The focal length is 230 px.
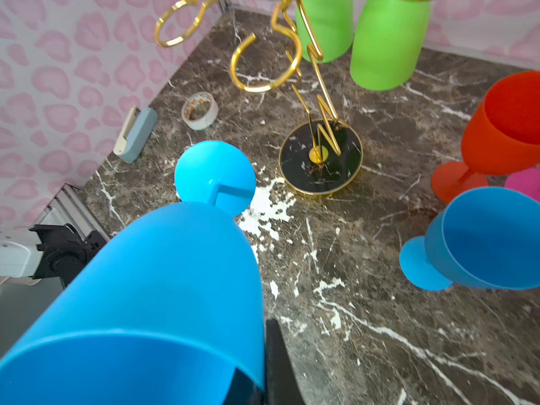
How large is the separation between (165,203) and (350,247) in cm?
40.9

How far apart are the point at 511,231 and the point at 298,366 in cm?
30.6

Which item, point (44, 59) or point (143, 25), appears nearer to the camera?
point (44, 59)

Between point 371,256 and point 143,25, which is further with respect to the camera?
point 143,25

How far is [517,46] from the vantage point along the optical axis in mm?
431

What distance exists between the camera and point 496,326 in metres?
0.307

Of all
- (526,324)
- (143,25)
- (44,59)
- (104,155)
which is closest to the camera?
(526,324)

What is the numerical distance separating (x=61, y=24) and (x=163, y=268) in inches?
29.08

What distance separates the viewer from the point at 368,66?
28.9 centimetres

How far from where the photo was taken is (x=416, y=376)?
1.016 feet

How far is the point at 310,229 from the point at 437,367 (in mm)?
242

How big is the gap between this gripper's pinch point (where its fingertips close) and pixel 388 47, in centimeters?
30.6

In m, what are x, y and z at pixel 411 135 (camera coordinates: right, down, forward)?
(0.257, -0.115, 0.424)

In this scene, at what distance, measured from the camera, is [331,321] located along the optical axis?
1.168ft

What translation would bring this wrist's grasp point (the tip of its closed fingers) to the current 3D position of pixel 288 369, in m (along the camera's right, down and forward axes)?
(0.010, -0.006, -0.028)

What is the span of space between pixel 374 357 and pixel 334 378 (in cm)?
6.3

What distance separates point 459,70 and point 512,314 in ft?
1.303

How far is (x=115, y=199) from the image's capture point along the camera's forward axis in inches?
22.35

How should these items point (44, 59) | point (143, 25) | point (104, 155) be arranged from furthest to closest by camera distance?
point (104, 155)
point (143, 25)
point (44, 59)

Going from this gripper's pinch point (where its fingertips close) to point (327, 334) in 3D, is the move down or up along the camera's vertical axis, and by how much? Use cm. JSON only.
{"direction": "down", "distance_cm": 13.9}

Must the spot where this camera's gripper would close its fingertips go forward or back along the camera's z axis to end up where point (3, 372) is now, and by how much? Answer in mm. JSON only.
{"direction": "back", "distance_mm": 38}

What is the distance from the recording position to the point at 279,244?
418 millimetres

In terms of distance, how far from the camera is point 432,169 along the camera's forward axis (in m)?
0.395

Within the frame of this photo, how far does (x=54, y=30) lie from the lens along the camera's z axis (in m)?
0.496

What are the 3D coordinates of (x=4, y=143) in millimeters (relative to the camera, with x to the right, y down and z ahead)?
(-627, -132, 511)

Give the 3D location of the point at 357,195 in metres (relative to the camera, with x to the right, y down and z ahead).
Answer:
(0.155, -0.011, 0.412)

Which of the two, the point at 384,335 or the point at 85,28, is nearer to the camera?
the point at 384,335
